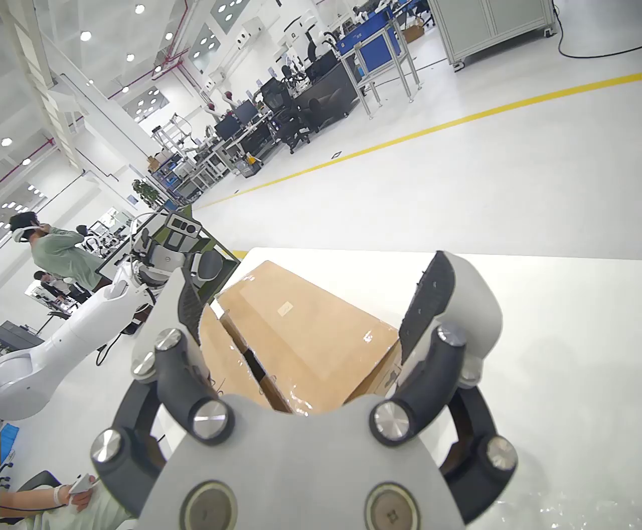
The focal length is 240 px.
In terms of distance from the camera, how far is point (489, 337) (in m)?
0.07

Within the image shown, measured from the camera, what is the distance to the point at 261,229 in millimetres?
2598

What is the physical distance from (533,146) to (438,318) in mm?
1806

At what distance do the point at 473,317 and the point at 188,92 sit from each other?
787.0 centimetres

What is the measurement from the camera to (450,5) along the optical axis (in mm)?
2135

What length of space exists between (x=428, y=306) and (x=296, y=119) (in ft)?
13.84

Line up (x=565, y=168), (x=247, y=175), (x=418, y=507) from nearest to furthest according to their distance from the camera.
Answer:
(x=418, y=507) < (x=565, y=168) < (x=247, y=175)

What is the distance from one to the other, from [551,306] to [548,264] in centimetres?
6.9

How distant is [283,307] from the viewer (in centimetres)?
34.0

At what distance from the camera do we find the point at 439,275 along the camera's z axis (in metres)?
0.09

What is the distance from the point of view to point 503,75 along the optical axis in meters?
1.92

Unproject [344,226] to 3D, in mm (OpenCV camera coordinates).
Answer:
(235, -214, 1786)

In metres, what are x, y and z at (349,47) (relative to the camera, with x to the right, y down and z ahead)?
(0.420, -2.356, 2.590)

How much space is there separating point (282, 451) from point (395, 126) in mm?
2902

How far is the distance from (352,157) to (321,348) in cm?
259.0

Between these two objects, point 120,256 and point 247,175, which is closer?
point 120,256

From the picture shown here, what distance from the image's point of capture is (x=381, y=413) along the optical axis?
2.18 inches

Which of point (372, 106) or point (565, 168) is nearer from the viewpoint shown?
point (565, 168)

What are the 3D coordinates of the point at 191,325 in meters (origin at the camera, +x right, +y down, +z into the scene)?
(-0.049, 0.029, 0.096)

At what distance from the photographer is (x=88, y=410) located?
208.3 cm

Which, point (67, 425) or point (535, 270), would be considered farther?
point (67, 425)

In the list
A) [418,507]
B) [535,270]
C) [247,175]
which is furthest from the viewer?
[247,175]

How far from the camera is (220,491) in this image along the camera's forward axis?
46 millimetres
